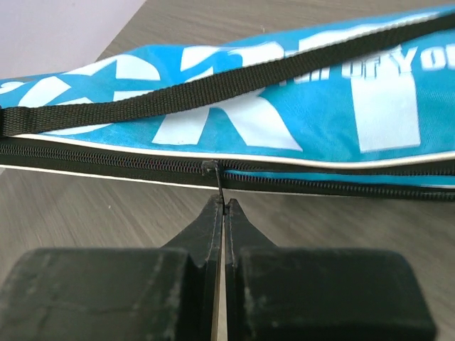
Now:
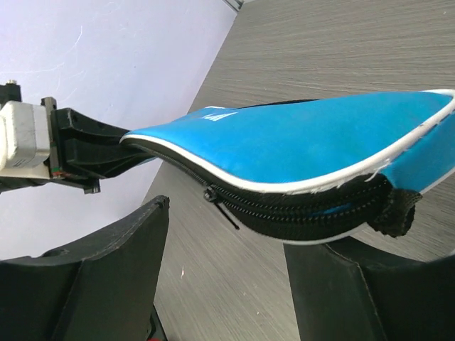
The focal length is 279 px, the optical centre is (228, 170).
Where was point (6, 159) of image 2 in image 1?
out of view
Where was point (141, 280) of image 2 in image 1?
on the gripper
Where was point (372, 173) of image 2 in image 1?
moved
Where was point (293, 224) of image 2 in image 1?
on the gripper
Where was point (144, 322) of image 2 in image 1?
on the gripper
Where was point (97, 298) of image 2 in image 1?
on the gripper
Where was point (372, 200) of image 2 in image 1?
moved
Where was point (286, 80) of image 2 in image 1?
[308, 21]
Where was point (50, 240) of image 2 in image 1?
out of view
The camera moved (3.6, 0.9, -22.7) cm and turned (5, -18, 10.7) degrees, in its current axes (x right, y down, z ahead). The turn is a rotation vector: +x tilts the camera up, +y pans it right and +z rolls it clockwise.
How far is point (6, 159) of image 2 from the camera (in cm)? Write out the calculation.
Match in image 1: out of view, so can't triangulate
Depth ≈ 19.7 cm
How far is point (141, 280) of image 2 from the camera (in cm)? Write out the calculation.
Match in image 1: it moves with the camera, so can't triangulate
Depth ≈ 10.2 cm
